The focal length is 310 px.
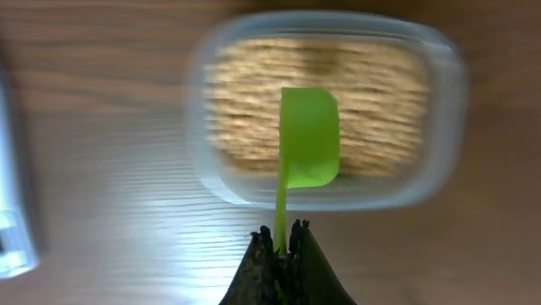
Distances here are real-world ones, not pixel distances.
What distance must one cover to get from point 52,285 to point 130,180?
126mm

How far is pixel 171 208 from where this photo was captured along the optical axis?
0.890ft

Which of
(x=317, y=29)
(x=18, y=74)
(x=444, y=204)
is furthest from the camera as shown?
(x=444, y=204)

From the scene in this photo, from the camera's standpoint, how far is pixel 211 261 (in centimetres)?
28.8

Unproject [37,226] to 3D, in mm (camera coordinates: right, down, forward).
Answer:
(-200, 63, 266)

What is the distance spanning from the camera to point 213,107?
0.190 meters

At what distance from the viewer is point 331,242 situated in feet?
0.956

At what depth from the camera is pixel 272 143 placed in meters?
0.216

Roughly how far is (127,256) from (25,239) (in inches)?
3.17

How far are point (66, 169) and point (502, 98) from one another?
378 millimetres

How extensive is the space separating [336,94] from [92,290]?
277 millimetres

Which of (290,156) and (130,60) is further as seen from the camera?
(130,60)

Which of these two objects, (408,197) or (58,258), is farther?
(58,258)

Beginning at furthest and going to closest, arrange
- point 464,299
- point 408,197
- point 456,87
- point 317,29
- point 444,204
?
point 464,299 → point 444,204 → point 456,87 → point 408,197 → point 317,29

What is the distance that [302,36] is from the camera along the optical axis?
0.187 m

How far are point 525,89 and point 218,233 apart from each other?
0.300 m

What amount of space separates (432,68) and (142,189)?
0.239 m

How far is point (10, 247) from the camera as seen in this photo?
0.250m

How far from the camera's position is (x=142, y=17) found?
0.230m

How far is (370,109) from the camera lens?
8.43 inches

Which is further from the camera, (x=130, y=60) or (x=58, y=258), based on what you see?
(x=58, y=258)

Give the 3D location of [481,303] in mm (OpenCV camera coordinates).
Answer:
(222, 159, 323)

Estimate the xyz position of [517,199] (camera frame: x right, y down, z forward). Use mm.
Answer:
(238, 45, 294)
